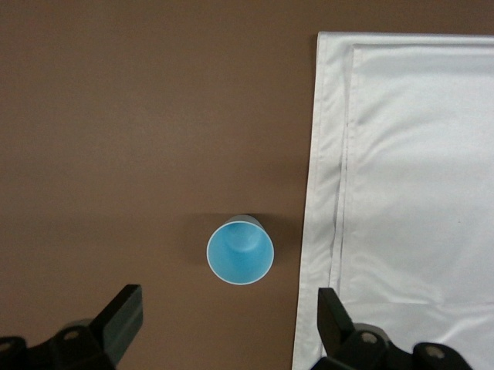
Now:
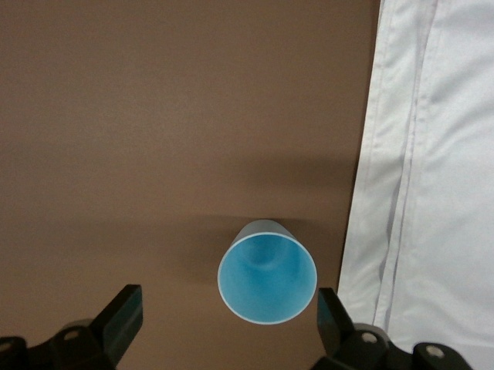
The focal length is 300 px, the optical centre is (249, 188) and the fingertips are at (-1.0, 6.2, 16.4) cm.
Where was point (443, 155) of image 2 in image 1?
[370, 162]
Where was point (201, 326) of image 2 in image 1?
[199, 298]
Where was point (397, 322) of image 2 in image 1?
[346, 288]
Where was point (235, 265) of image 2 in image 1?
[220, 248]
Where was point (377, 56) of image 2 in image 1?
[316, 94]
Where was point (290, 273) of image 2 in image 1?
[262, 255]
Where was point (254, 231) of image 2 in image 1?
[233, 220]
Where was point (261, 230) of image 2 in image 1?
[238, 220]
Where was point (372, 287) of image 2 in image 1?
[325, 262]
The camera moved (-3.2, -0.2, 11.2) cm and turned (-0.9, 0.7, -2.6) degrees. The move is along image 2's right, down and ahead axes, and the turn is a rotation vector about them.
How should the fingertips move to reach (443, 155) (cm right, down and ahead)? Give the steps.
Match in image 1: (370, 162)
Lens distortion: small
With the camera's turn undone = (370, 162) rotated by (0.9, -0.7, 2.6) degrees = (367, 163)
Disparity in x = 367 - 443 = -76 px
Pixels from centre = 367 - 249 = 118 px
Depth = (focal length * move right - pixels from centre * move ahead) / disparity = (300 * (-3.2) - 118 * 11.2) / (-76) = (-960 - 1321.6) / (-76) = -2281.6 / (-76) = 30.0 cm
Right of the camera ≈ 19.6 cm
Down from the camera ≈ -3.3 cm
From the fingertips = (right, down, depth) - fingertips = (19.6, -3.3, 30.0) - (-1.0, 6.2, 16.4) = (20.6, -9.5, 13.6) cm
Between the fingers? no
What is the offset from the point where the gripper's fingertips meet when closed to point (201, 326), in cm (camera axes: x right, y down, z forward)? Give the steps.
Match in image 1: (199, 298)
Lens distortion: small
With the camera's turn undone = (199, 298) rotated by (0.9, -0.7, 2.6) degrees = (191, 290)
Disparity in y = 290 - 326 = -36 px
Pixels from centre = 290 - 188 = 102 px
Depth = (focal length * move down - pixels from centre * move ahead) / disparity = (300 * (-0.2) - 102 * 11.2) / (-36) = (-60 - 1142.4) / (-36) = -1202.4 / (-36) = 33.4 cm
Right of the camera ≈ -5.4 cm
Down from the camera ≈ 15.5 cm
From the fingertips = (right, down, depth) - fingertips = (-5.4, 15.5, 33.4) - (-1.0, 6.2, 16.4) = (-4.4, 9.3, 17.0) cm
Between the fingers? no
